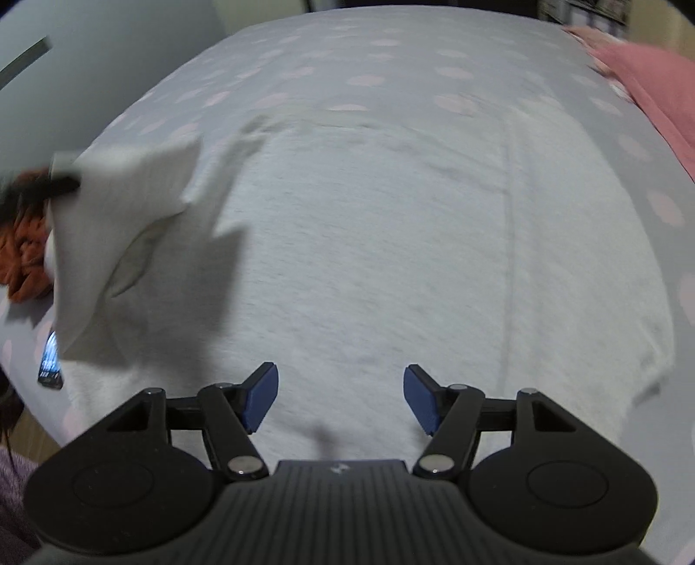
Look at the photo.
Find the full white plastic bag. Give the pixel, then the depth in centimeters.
Not in this picture.
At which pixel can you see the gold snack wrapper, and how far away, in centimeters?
Not in frame.
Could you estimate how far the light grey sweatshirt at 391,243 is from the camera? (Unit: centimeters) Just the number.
28.9
